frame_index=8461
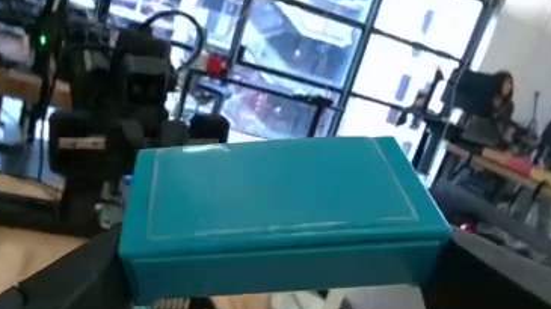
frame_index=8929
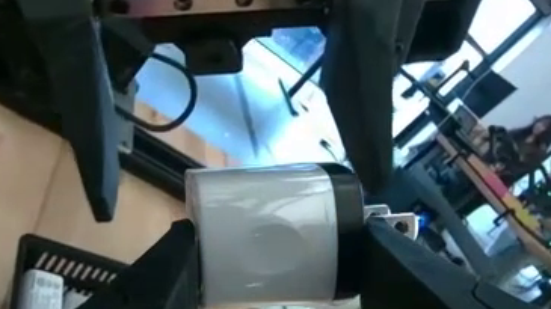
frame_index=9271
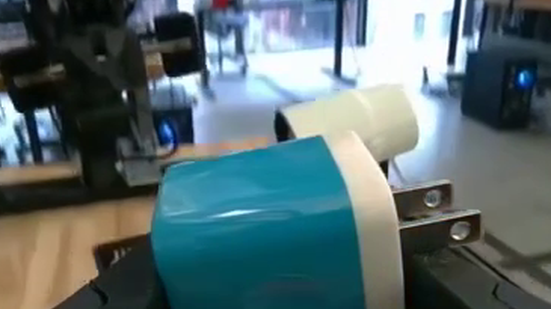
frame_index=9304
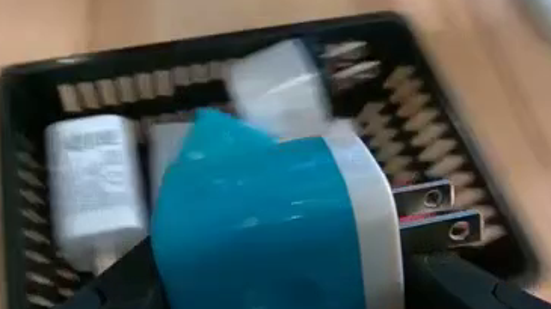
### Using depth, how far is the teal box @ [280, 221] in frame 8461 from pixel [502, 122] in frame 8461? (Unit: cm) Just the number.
404

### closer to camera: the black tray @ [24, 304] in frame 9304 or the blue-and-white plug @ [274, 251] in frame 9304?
blue-and-white plug

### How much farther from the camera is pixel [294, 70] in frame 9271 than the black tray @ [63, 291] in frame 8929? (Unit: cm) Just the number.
414

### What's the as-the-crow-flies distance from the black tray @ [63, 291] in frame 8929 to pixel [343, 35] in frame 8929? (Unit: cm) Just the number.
28

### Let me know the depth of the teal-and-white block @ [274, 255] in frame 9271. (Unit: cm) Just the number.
8

